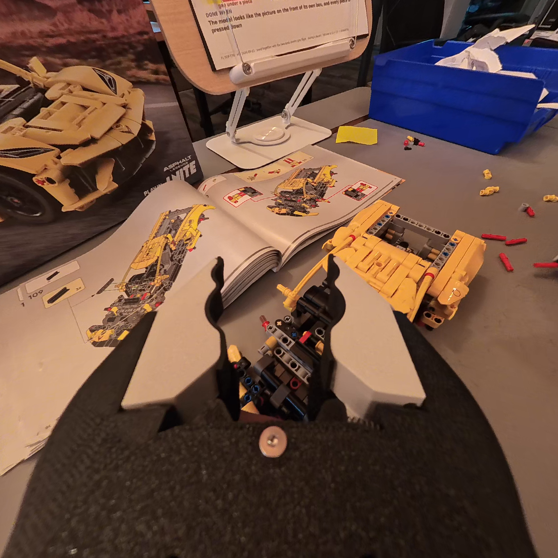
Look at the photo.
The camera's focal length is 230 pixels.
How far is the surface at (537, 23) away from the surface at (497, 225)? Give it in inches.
216.3 in.

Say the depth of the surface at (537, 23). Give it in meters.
3.169 m.

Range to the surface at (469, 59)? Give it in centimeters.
38.3 cm.

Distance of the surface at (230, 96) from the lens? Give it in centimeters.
248.8 cm.

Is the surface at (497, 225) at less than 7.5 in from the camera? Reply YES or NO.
NO.

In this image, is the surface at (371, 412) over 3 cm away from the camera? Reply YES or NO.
YES.

